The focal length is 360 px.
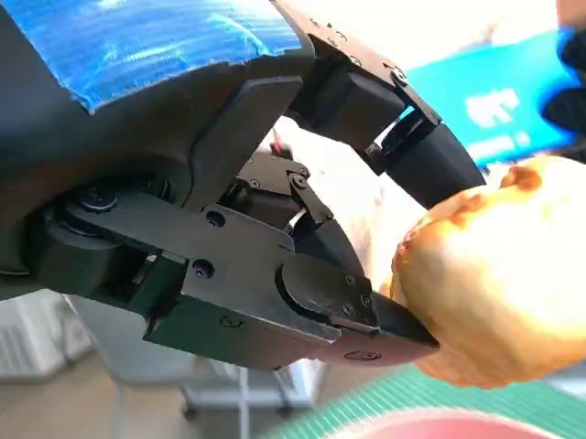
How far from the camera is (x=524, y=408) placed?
332 mm

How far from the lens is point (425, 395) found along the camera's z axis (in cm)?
38.3

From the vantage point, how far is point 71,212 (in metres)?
0.056

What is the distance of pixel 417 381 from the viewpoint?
0.409 meters

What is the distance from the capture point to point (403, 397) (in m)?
0.387

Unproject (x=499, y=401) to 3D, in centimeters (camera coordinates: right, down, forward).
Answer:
(20.4, 17.7, 34.9)

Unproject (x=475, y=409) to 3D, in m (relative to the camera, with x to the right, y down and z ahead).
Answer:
(0.179, 0.183, 0.346)

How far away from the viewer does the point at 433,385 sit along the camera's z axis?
396 mm

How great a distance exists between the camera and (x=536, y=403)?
0.335 metres

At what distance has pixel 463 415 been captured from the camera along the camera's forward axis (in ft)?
0.717

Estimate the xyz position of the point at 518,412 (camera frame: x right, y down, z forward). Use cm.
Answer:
(21.1, 17.7, 33.0)

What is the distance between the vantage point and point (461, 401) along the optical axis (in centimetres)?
36.1
